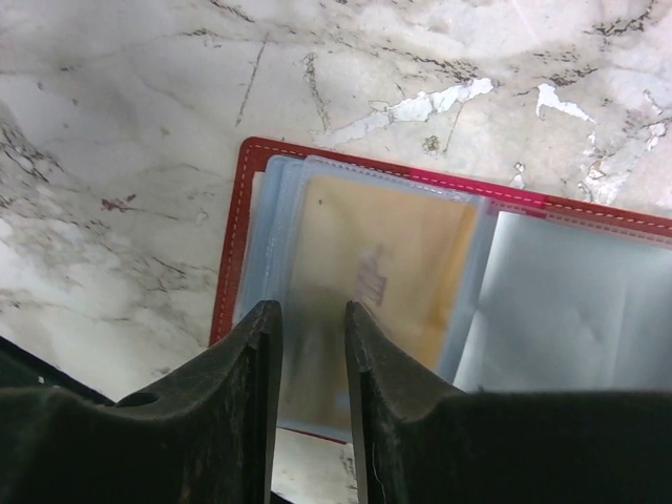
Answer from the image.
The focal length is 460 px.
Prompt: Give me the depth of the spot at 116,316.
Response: About 177 mm

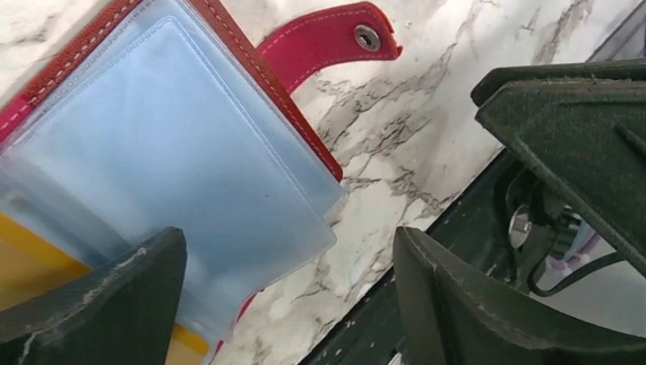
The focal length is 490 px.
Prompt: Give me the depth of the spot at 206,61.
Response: About 138 mm

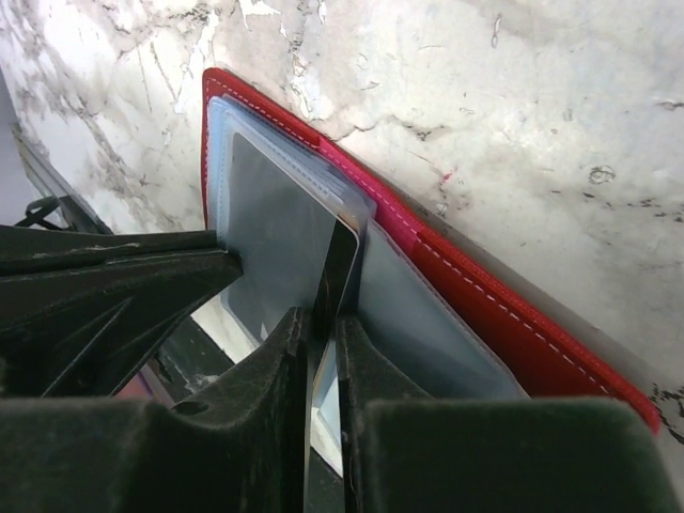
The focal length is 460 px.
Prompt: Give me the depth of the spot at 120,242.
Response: About 155 mm

